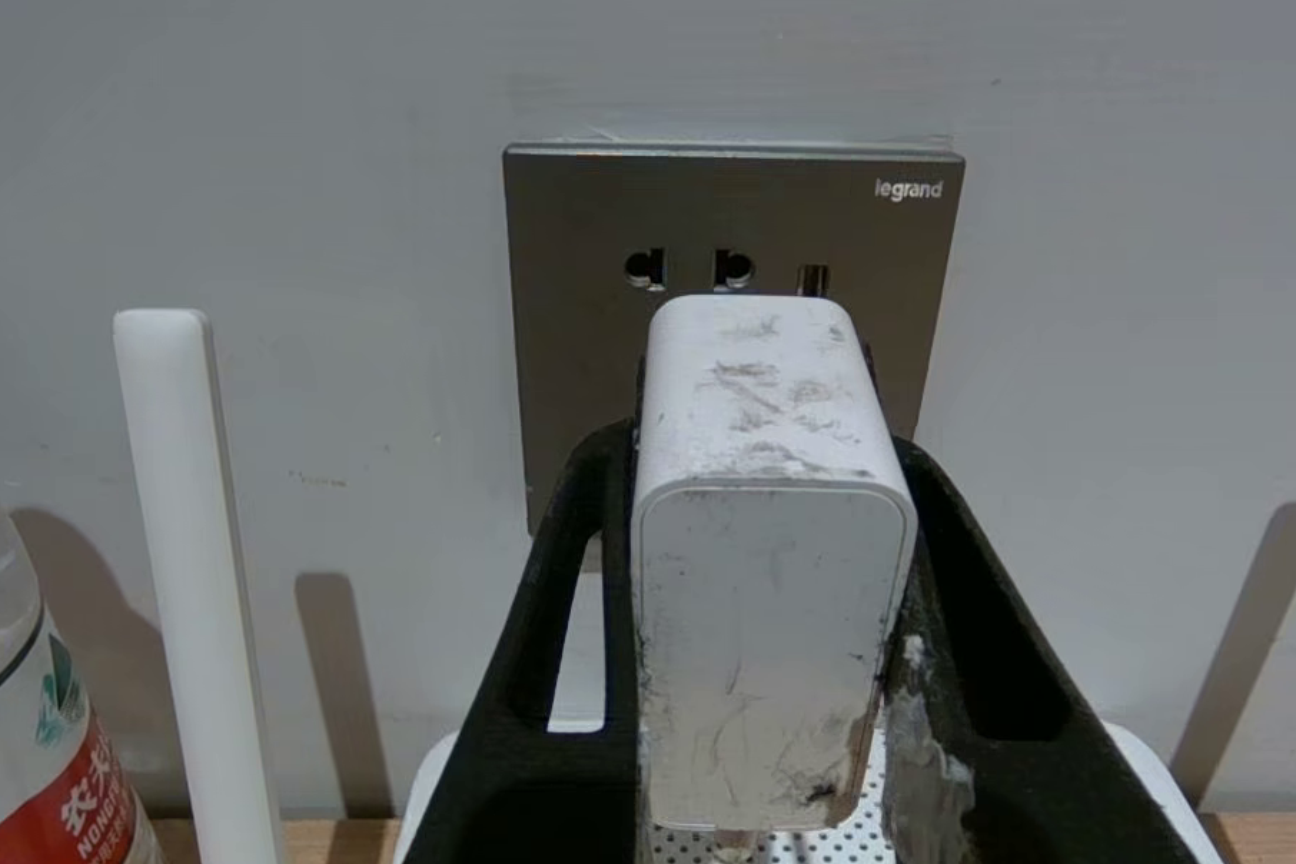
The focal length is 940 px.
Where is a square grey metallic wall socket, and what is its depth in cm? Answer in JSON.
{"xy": [645, 223], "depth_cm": 17.3}
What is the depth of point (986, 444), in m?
0.211
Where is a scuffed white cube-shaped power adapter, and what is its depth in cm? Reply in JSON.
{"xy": [773, 514], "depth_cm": 9.6}
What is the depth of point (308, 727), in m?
0.254
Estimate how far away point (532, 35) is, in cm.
16.5
